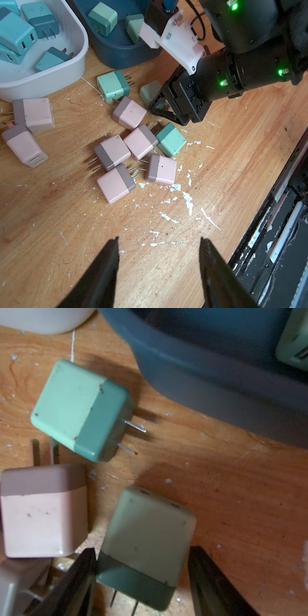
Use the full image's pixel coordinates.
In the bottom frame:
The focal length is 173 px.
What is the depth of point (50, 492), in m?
0.090
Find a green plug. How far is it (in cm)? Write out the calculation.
Location: (149, 534)
Edges: (106, 532), (184, 563)
Span in the image = √((184 - 106)² + (563 - 532)²) = 84 px
Physical span ≈ 3.9 cm
Depth = focal length · physical span / span in the image = 173 · 3.9 / 84 = 8.0 cm
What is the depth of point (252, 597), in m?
0.102
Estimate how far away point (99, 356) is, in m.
0.120
